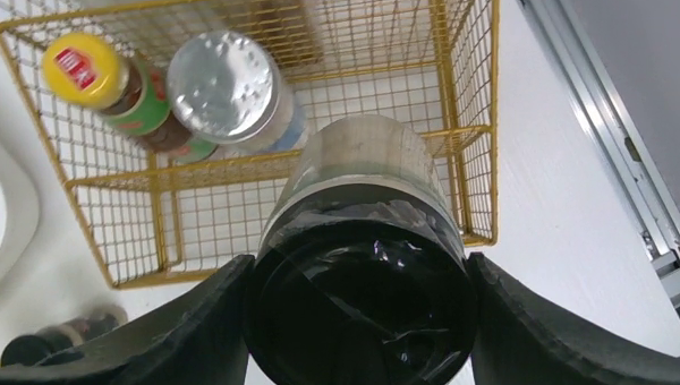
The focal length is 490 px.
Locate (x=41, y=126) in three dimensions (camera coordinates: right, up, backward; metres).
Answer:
(-0.164, 0.036, -0.277)

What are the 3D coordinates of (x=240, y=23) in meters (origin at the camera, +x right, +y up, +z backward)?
(-0.055, 0.095, -0.279)

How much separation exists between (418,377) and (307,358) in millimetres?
29

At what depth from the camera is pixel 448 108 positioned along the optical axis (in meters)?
0.421

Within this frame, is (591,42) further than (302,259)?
Yes

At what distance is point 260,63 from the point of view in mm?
257

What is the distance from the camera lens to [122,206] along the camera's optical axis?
45.2 centimetres

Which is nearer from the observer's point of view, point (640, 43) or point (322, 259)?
point (322, 259)

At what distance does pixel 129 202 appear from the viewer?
45.2cm

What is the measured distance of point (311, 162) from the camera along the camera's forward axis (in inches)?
6.57

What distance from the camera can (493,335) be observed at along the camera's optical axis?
111 millimetres

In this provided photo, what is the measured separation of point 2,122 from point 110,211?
13.0 centimetres

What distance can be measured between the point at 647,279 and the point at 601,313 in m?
0.052

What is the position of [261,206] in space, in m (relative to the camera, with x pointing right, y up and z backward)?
(-0.070, -0.013, -0.442)

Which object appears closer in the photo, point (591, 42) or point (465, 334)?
point (465, 334)

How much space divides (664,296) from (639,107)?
0.176 m

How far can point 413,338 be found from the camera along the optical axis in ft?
0.402

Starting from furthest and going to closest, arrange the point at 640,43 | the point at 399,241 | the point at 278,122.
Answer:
the point at 640,43, the point at 278,122, the point at 399,241

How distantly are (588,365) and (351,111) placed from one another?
0.381 meters

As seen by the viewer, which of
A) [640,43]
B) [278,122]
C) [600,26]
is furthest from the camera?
[600,26]

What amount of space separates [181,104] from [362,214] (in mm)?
171

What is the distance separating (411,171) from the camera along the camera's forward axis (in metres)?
0.153

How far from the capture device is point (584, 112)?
449 millimetres
